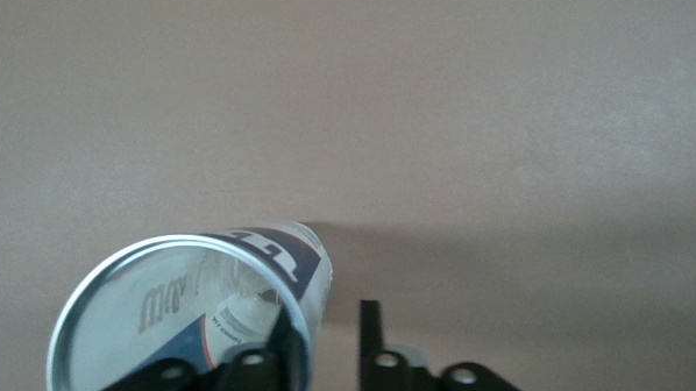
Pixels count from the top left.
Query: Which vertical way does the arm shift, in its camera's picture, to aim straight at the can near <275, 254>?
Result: up
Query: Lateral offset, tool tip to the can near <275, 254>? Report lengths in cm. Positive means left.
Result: 1.9
